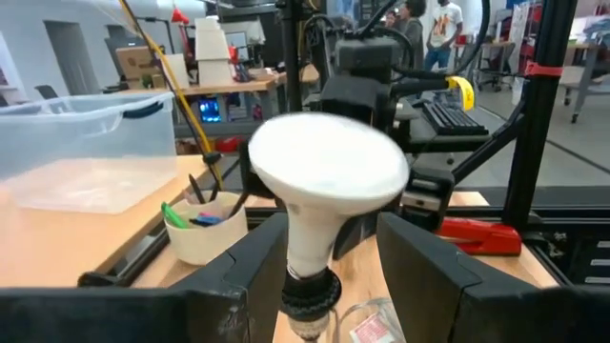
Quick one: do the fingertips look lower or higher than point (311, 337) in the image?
Higher.
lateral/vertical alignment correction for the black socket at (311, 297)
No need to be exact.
Left 1 cm, down 12 cm.
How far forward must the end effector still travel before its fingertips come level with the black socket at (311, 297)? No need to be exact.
10 cm.
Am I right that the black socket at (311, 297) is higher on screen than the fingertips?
No.
